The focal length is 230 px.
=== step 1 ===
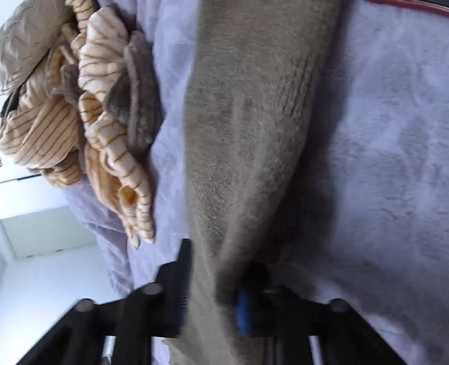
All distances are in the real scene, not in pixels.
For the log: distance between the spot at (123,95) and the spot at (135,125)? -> 0.038 m
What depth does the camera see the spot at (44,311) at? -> 1.679 m
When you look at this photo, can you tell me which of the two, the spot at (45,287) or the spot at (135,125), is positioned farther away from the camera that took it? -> the spot at (45,287)
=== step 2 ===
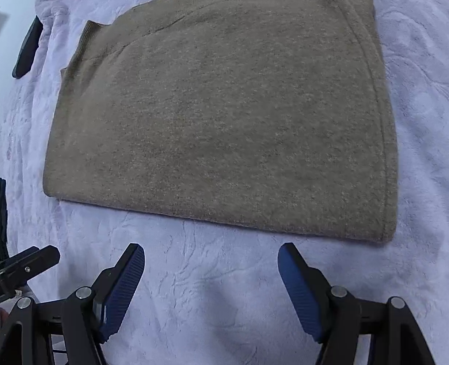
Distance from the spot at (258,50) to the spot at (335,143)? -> 0.098 m
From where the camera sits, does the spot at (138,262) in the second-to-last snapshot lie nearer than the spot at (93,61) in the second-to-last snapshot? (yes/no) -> no
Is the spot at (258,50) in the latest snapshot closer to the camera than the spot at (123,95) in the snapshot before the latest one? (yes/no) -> yes
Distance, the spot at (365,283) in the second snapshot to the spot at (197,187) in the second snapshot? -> 0.149 m
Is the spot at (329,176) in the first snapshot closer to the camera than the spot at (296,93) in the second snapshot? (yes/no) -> yes
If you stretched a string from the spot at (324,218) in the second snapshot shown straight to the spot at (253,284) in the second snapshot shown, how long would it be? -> 0.070 m
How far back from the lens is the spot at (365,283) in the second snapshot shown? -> 0.126 m
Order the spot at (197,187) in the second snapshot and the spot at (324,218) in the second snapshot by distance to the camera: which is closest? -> the spot at (324,218) in the second snapshot
